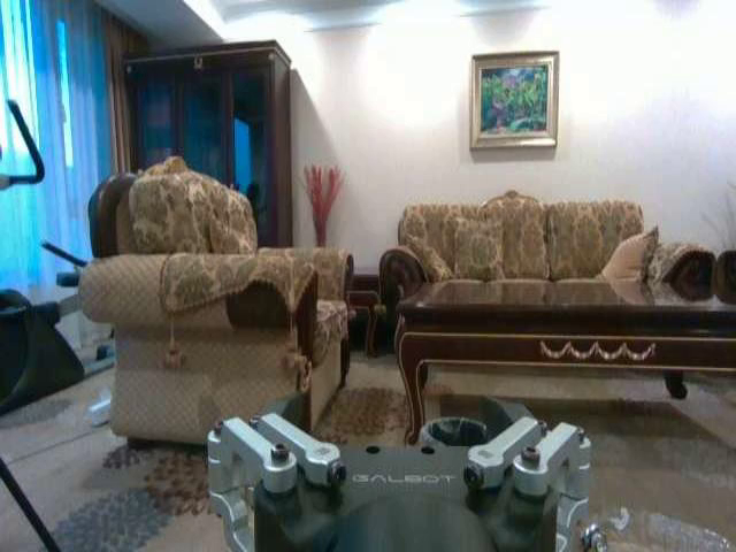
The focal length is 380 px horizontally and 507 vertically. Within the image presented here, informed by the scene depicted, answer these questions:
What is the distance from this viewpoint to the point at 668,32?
317.5 centimetres

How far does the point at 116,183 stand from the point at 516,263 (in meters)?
2.787

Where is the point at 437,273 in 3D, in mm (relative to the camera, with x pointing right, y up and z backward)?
(477, 21, -2769)

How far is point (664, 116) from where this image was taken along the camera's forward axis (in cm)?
321.5

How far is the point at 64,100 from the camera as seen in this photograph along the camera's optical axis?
311.1cm

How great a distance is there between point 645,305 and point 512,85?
235.5 cm

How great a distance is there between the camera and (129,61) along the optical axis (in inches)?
133.16

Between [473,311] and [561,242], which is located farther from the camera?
[561,242]

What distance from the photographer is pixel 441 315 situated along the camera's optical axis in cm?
159.4

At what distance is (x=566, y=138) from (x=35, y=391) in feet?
13.597

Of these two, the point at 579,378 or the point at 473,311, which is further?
the point at 579,378

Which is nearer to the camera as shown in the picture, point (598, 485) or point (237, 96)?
point (598, 485)

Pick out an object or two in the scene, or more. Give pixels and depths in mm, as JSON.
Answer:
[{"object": "table", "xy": [574, 328], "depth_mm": 1521}, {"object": "trash bin", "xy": [454, 431], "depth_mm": 1231}]

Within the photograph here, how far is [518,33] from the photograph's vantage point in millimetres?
3354

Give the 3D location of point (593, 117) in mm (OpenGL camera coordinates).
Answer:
(1971, 1064, -3299)

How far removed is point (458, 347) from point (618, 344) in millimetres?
640

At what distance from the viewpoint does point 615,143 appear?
328.5 cm

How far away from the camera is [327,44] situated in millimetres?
3596
